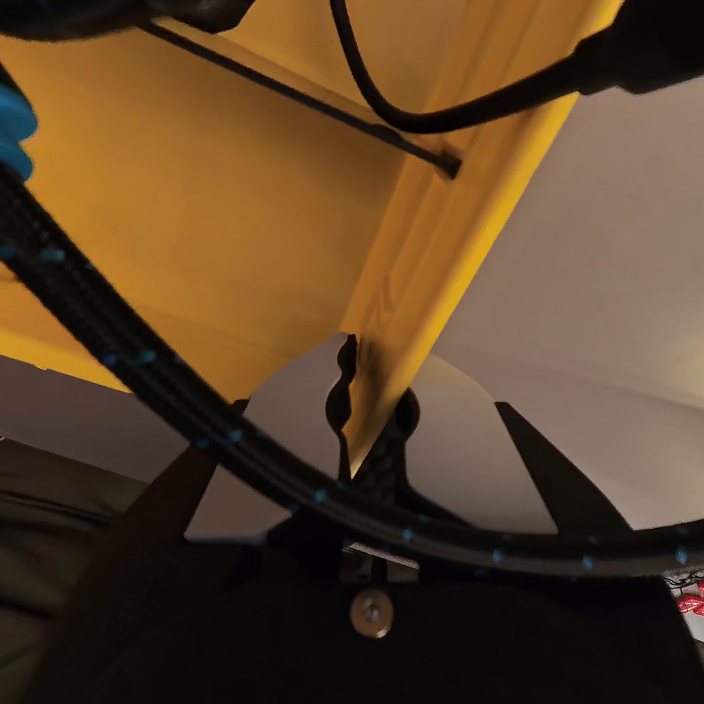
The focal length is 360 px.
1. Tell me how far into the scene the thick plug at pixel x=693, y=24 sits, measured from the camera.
4.0 cm
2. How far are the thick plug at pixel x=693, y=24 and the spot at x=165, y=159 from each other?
18.3 cm
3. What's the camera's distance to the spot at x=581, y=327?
18.9 cm
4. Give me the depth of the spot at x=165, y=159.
17.0 cm
